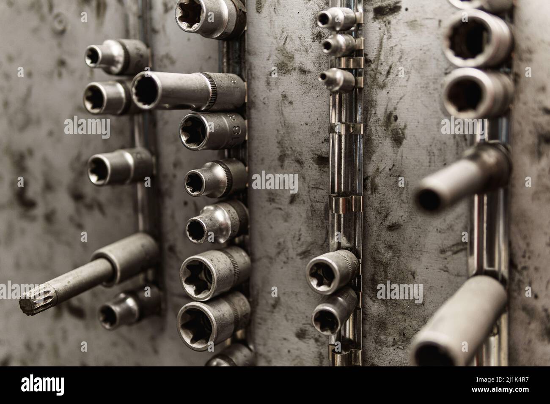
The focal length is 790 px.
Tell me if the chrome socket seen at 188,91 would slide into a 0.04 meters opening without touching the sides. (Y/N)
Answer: Y
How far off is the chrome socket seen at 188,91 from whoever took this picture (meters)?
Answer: 0.450 meters
